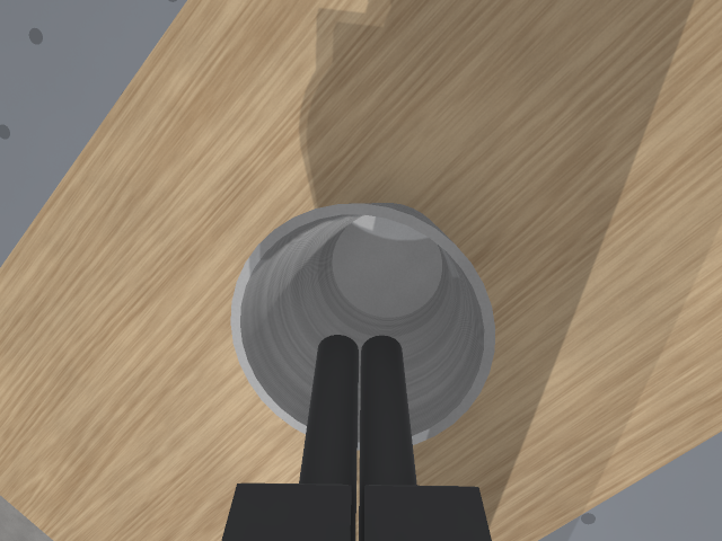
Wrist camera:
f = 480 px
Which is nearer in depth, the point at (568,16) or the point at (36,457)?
point at (568,16)
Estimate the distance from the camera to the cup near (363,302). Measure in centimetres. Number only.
21.8
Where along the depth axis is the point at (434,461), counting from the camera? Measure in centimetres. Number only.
24.0
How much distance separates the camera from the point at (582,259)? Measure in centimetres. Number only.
20.1
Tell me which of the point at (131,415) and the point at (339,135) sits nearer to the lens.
point at (339,135)
